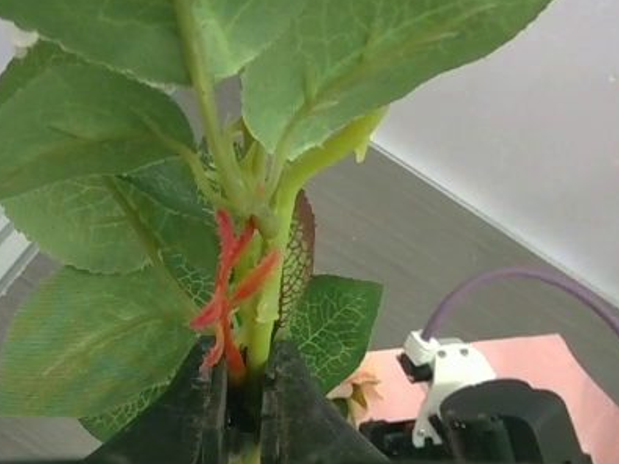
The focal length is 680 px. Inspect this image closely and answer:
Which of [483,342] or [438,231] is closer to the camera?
[483,342]

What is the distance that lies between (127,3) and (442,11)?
1.67 inches

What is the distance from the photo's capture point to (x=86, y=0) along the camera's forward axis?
83mm

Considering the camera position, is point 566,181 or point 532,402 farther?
point 566,181

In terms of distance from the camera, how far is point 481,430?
0.390m

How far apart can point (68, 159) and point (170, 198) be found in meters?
0.032

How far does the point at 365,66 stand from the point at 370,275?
0.690 meters

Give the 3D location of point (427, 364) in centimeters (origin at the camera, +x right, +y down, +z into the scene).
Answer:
(8.3, 9.6, 49.2)

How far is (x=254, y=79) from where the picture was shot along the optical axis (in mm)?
100

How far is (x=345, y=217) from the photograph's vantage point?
32.07 inches

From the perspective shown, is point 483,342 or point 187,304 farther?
point 483,342

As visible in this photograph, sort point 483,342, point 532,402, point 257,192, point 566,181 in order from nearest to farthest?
point 257,192
point 532,402
point 483,342
point 566,181

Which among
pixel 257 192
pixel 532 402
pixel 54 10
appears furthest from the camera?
pixel 532 402

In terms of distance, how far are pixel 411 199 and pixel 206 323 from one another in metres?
0.772

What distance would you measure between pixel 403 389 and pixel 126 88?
0.652m

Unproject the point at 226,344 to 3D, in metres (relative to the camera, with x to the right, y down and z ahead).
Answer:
(-0.016, 0.021, 0.125)

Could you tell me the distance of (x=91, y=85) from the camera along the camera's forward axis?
0.097 m

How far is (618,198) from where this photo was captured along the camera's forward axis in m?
0.862

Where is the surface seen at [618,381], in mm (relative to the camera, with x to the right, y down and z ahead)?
(382, 188, 866)

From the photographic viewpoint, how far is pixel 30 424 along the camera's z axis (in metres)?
0.531

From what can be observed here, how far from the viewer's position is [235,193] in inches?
4.30

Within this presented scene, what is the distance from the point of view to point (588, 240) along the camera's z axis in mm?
915

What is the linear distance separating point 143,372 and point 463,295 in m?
0.727
